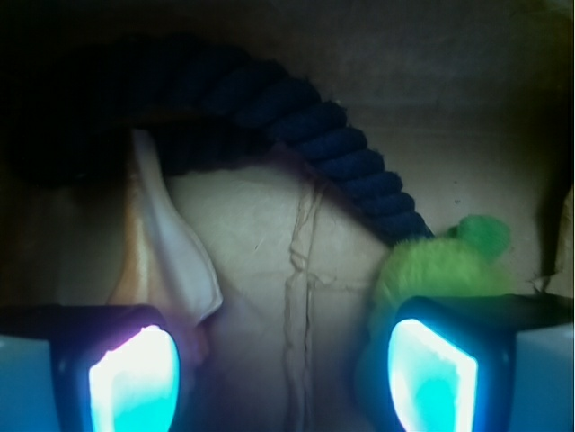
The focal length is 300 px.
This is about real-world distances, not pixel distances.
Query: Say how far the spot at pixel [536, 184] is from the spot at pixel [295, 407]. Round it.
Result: The distance separating the spot at pixel [536, 184] and the spot at pixel [295, 407] is roughly 0.14 m.
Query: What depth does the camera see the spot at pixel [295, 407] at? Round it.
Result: The spot at pixel [295, 407] is at a depth of 0.10 m.
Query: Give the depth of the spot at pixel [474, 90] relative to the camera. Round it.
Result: In this image, the depth of the spot at pixel [474, 90] is roughly 0.12 m.
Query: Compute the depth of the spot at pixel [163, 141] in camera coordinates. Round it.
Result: The depth of the spot at pixel [163, 141] is 0.10 m.
